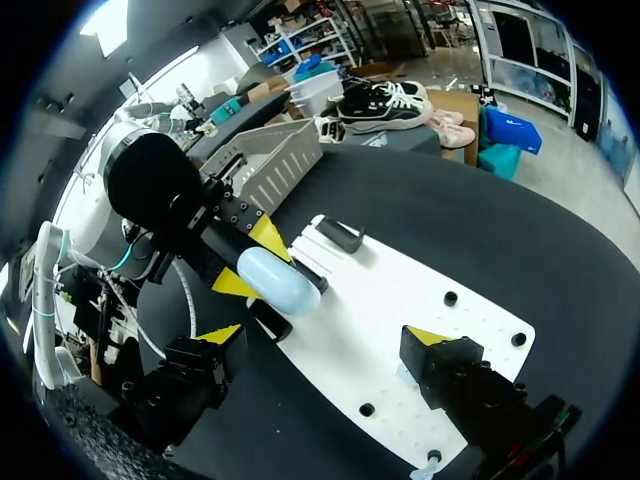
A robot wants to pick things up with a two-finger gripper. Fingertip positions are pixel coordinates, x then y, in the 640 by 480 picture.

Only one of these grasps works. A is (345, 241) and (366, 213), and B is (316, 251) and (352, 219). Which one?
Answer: B

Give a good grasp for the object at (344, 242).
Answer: [[333, 255], [354, 226]]

